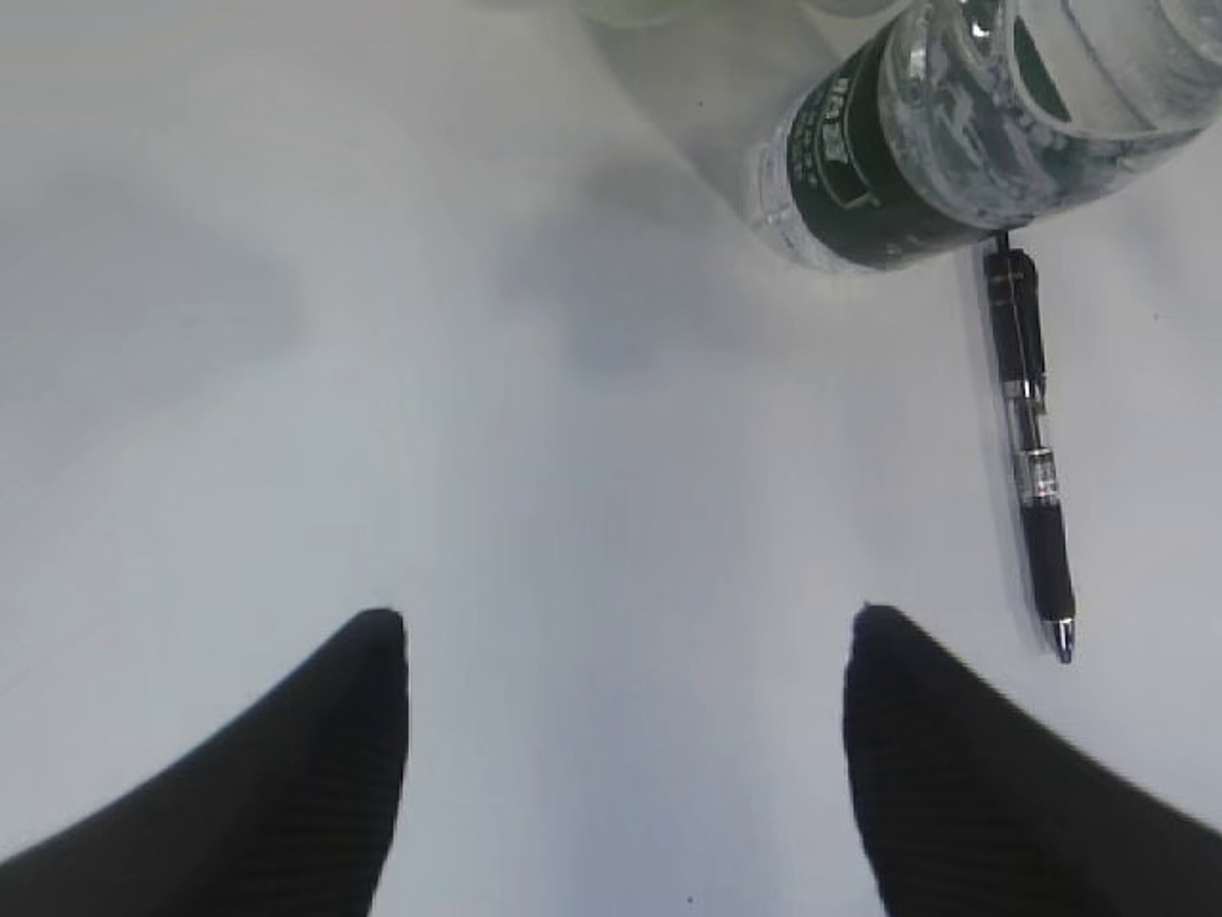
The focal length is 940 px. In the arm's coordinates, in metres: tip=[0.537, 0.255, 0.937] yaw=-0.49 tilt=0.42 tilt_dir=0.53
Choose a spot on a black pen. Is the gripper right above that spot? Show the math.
Black pen: at (1012, 276)
Spot straight below the gripper: (497, 528)
Offset right in the image ≈ 0.166 m
Offset up in the image ≈ 0.080 m
Image right, in the arm's axes = (cos(yaw), sin(yaw)) = (cos(-0.49), sin(-0.49)) = (0.882, -0.471)
Image up, in the arm's axes = (-sin(yaw), cos(yaw)) = (0.471, 0.882)
Move = offset right × image right + offset up × image up = 0.166 × (0.882, -0.471) + 0.080 × (0.471, 0.882) = (0.184, -0.008) m
New position = tip + move = (0.537, 0.255) + (0.184, -0.008) = (0.721, 0.247) m
Length of the move = √(0.184² + (-0.008)²) = 0.184 m
Lined up (within 0.02 m)? 0.184 ≥ 0.02, so no
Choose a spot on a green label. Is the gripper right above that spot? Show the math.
Green label: at (860, 205)
Spot straight below the gripper: (497, 528)
Offset right in the image ≈ 0.087 m
Offset up in the image ≈ 0.087 m
Image right, in the arm's axes = (cos(yaw), sin(yaw)) = (cos(-0.49), sin(-0.49)) = (0.882, -0.471)
Image up, in the arm's axes = (-sin(yaw), cos(yaw)) = (0.471, 0.882)
Move = offset right × image right + offset up × image up = 0.087 × (0.882, -0.471) + 0.087 × (0.471, 0.882) = (0.118, 0.036) m
New position = tip + move = (0.537, 0.255) + (0.118, 0.036) = (0.655, 0.291) m
Length of the move = √(0.118² + 0.036²) = 0.123 m
Lined up (within 0.02 m)? 0.123 ≥ 0.02, so no
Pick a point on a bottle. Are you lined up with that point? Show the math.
Bottle: at (986, 115)
Spot straight below the gripper: (497, 528)
Offset right in the image ≈ 0.086 m
Offset up in the image ≈ 0.094 m
Image right, in the arm's axes = (cos(yaw), sin(yaw)) = (cos(-0.49), sin(-0.49)) = (0.882, -0.471)
Image up, in the arm's axes = (-sin(yaw), cos(yaw)) = (0.471, 0.882)
Move = offset right × image right + offset up × image up = 0.086 × (0.882, -0.471) + 0.094 × (0.471, 0.882) = (0.120, 0.042) m
New position = tip + move = (0.537, 0.255) + (0.120, 0.042) = (0.657, 0.297) m
Length of the move = √(0.120² + 0.042²) = 0.127 m
Lined up (within 0.02 m)? 0.127 ≥ 0.02, so no
